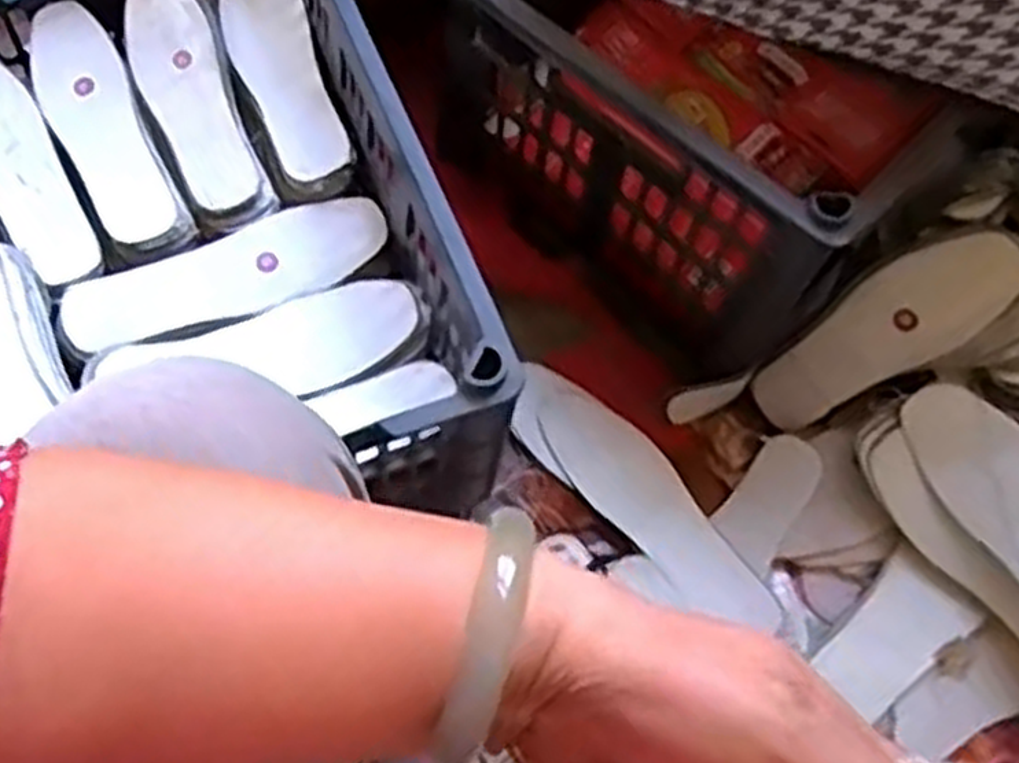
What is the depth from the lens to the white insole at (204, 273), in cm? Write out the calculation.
Edge pixels: (61, 334), (386, 220)
Physical size across the view ≈ 24.6 cm
Apparent size = √((386 − 61)² + (334 − 220)²) = 344 px
Focal length ≈ 1050 px
Depth = focal length × physical size / apparent size = 1050 × 24.6 / 344 = 75.1 cm
